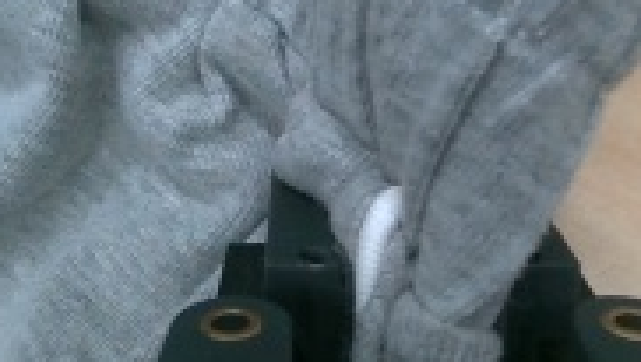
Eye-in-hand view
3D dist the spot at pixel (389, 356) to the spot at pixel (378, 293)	0.6 centimeters.
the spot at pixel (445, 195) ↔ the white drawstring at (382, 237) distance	0.9 centimeters.
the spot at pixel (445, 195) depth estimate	7.6 centimeters.
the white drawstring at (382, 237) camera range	8.1 centimeters.
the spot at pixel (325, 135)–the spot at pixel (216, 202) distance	2.7 centimeters.
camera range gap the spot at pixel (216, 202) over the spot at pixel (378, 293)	3.0 centimeters.
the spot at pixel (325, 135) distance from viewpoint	8.8 centimeters.
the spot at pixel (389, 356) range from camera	7.8 centimeters.
